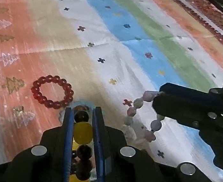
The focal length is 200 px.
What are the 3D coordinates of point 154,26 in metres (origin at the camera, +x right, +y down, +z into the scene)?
(0.144, -0.205, 0.609)

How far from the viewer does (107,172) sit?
0.241 ft

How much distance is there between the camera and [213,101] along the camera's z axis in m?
0.143

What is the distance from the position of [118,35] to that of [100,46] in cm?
8.1

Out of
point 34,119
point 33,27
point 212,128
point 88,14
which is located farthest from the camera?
point 88,14

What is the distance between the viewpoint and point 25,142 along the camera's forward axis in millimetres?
259

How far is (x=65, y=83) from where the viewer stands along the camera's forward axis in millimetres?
355

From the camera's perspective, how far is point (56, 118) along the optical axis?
1.002 ft

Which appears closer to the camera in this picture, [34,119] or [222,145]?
[222,145]

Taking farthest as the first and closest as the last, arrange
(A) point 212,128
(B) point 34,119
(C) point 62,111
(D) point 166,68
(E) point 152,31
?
(E) point 152,31 > (D) point 166,68 > (C) point 62,111 > (B) point 34,119 > (A) point 212,128

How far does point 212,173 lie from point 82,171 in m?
0.308

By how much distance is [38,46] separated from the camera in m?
0.395

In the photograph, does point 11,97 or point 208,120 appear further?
point 11,97

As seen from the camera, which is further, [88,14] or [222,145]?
[88,14]

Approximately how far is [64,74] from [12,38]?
0.494 ft

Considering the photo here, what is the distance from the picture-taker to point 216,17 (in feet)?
2.997

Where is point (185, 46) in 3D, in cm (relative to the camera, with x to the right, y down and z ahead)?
(24.2, -13.4, 59.0)

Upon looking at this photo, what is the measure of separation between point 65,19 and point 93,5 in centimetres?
14.0

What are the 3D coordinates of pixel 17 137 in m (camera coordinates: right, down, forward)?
(-0.135, 0.071, 0.259)

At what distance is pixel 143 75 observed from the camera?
0.431 metres

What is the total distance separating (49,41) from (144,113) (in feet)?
0.844

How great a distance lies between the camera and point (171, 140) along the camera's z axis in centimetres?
34.0

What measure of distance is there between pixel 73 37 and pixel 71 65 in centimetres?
9.5
